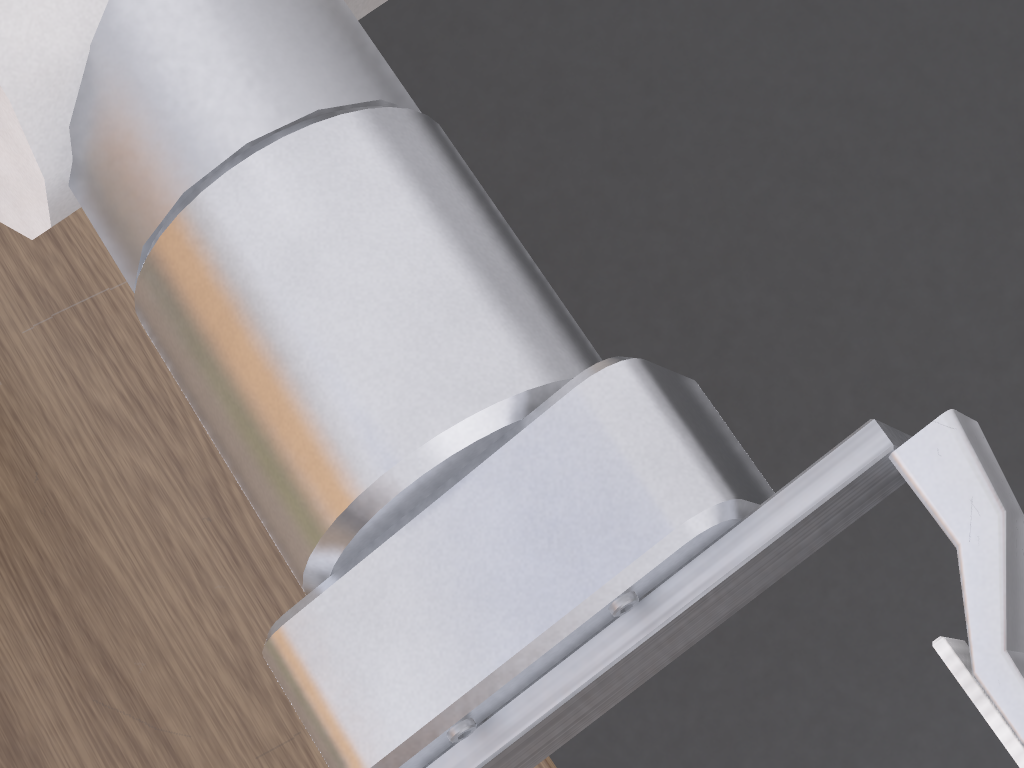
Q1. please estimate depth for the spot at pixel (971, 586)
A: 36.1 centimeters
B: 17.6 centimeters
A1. A

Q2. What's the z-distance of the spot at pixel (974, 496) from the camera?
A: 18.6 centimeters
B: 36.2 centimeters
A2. B

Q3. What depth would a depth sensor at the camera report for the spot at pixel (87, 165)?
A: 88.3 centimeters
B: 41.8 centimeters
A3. B

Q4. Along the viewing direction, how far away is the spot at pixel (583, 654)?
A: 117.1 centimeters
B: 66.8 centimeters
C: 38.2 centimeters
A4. C

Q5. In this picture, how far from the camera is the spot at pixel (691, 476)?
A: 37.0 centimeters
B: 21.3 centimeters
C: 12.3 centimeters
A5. A

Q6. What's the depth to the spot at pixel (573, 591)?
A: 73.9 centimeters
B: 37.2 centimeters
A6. B

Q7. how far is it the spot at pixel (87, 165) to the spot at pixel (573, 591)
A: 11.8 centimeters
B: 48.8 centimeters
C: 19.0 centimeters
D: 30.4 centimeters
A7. A

